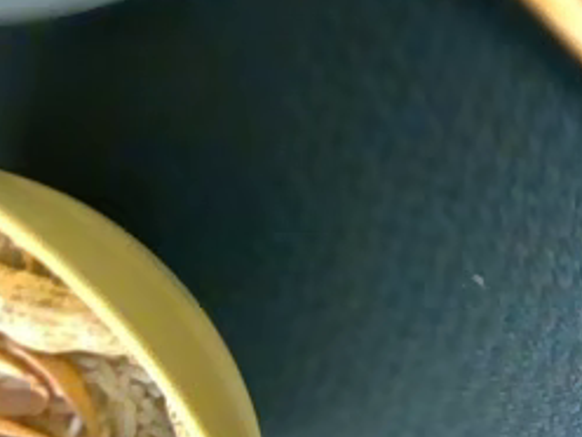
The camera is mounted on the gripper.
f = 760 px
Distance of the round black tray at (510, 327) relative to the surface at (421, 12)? 6.2 cm.
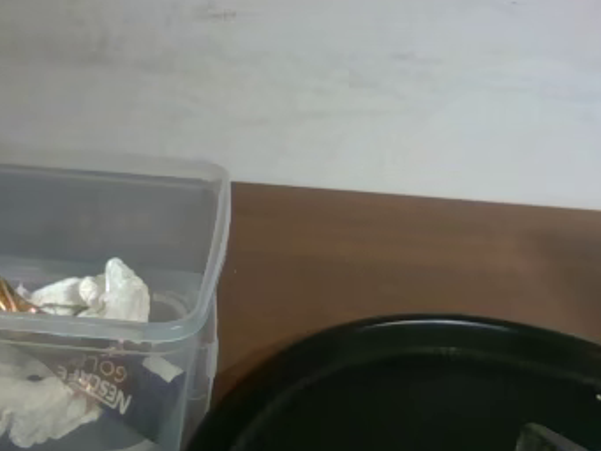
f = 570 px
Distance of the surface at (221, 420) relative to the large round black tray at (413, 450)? 10.8 cm.
